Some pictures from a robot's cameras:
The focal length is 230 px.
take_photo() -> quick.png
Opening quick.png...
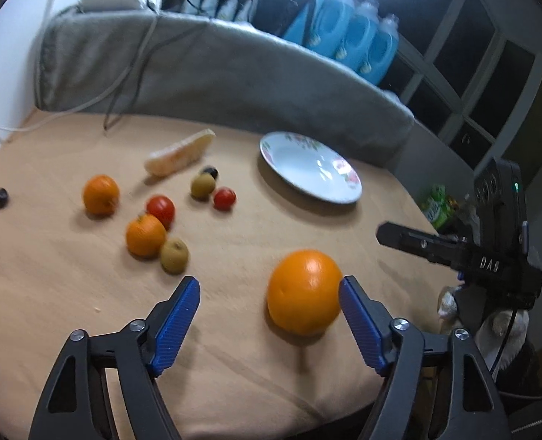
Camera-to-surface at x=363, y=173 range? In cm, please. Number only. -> 48.3
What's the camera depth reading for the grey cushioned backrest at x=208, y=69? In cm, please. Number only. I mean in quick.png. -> 30.0
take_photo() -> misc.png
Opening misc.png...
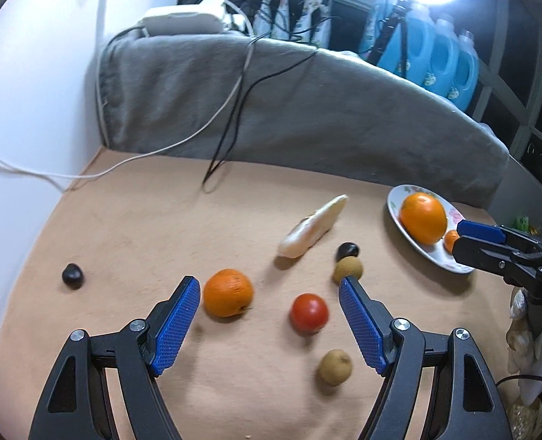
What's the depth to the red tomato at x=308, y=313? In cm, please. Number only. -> 16.1
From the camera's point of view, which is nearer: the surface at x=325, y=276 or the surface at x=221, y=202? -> surface at x=325, y=276
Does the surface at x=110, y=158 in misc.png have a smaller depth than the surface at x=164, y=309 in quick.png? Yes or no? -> No
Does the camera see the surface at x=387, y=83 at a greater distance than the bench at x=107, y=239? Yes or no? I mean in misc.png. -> Yes
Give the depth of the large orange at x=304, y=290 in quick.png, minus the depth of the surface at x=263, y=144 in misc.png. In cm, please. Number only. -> -17.0
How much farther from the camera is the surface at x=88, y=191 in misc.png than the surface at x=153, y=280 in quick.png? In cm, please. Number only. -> 7.2
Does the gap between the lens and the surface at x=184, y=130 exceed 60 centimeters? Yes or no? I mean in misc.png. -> No
